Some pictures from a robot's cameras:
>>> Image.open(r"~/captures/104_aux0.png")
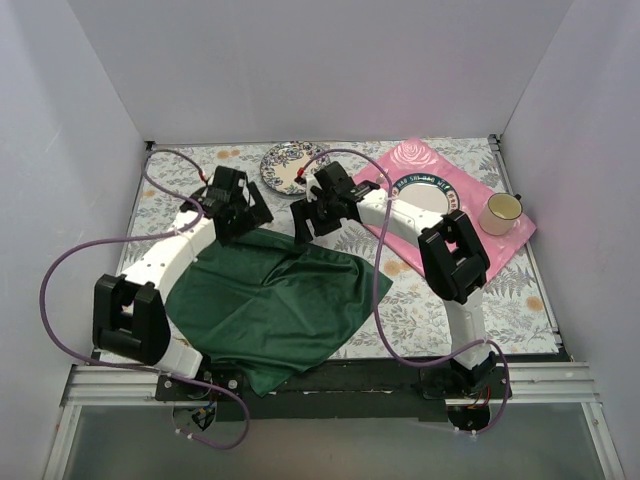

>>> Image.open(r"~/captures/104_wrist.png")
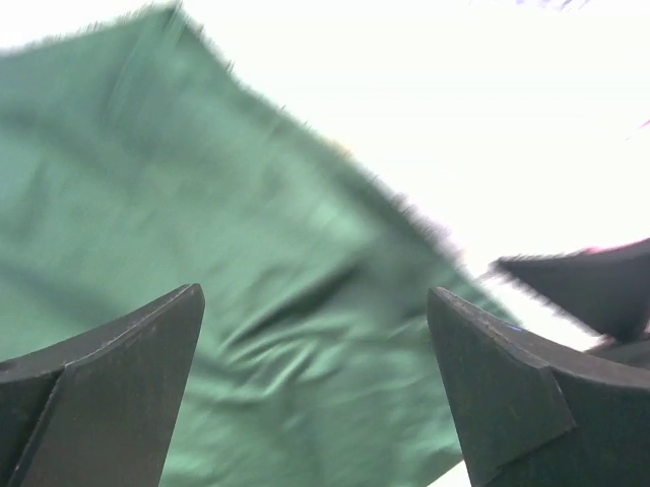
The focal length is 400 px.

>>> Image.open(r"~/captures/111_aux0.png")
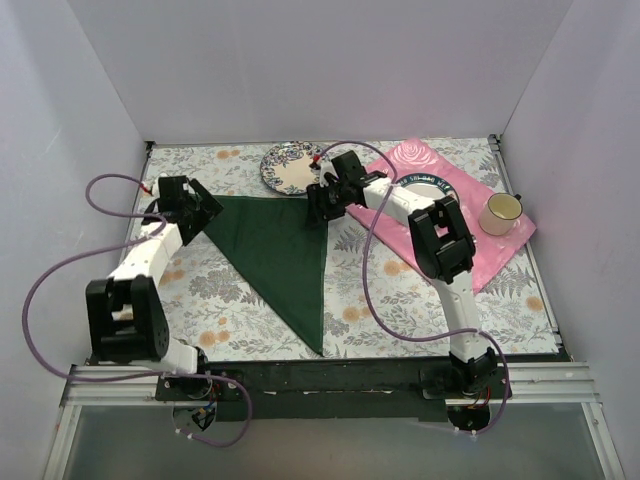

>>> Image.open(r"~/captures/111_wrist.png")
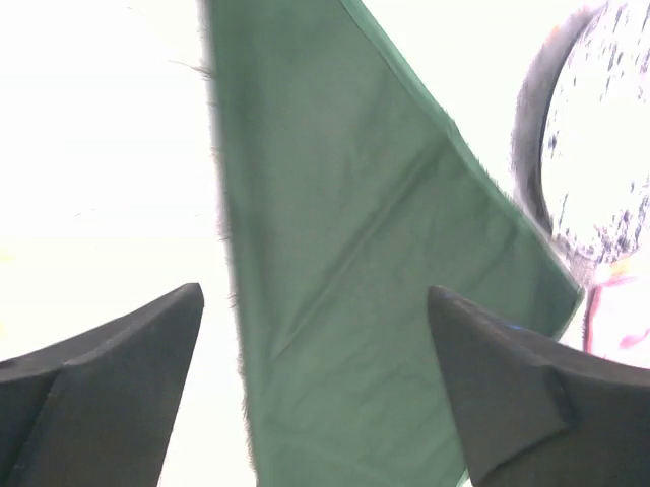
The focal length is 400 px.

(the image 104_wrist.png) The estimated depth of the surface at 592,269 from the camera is 21.8 centimetres.
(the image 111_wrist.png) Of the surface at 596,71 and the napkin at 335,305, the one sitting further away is the surface at 596,71.
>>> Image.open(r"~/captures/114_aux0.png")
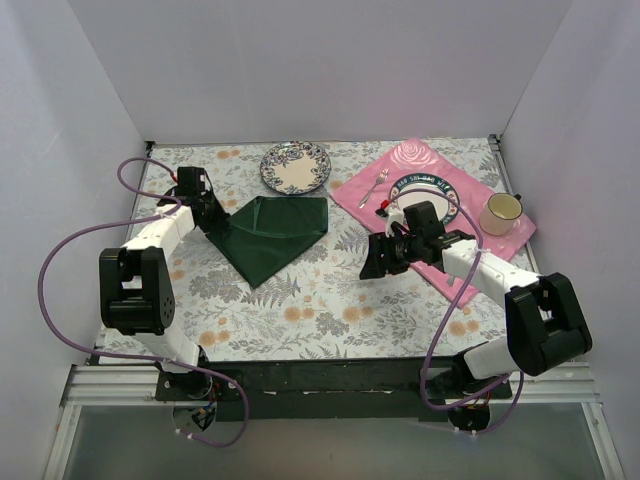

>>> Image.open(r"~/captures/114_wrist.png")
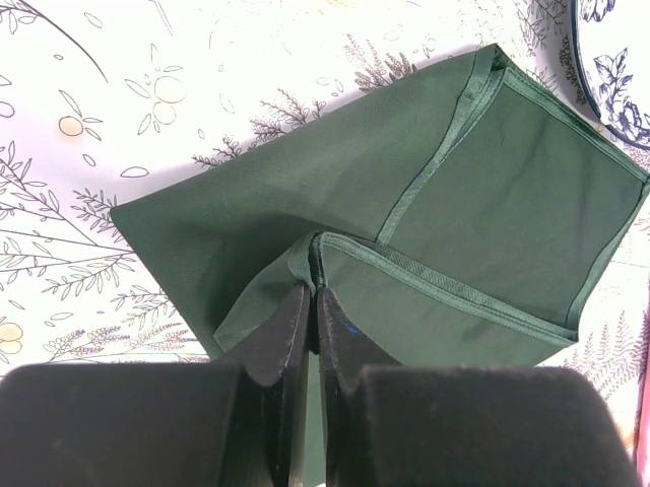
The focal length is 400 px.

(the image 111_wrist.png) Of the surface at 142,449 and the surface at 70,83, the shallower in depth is the surface at 142,449.
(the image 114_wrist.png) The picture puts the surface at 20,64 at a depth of 14.8 centimetres.
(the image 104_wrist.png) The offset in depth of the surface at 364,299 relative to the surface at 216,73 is 8.0 centimetres.
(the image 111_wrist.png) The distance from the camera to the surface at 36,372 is 6.8 centimetres.
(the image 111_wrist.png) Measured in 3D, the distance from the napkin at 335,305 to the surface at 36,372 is 21.2 centimetres.
